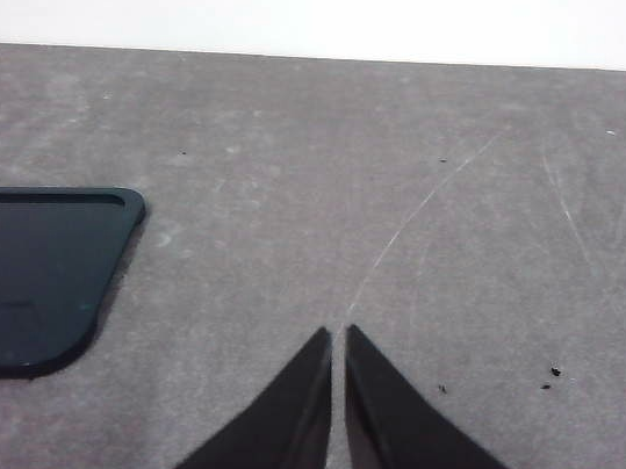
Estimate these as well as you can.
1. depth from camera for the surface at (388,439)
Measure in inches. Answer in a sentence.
The camera sees the surface at (388,439) at a depth of 3.0 in.
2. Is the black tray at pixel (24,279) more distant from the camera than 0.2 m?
Yes.
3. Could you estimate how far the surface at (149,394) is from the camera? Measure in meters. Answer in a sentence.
From the viewpoint of this photo, the surface at (149,394) is 0.251 m away.
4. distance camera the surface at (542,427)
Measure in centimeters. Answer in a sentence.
The estimated depth of the surface at (542,427) from the camera is 24.3 cm.
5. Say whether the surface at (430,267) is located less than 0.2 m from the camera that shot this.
No.
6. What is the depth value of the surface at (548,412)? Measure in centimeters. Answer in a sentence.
The camera is separated from the surface at (548,412) by 25.0 cm.
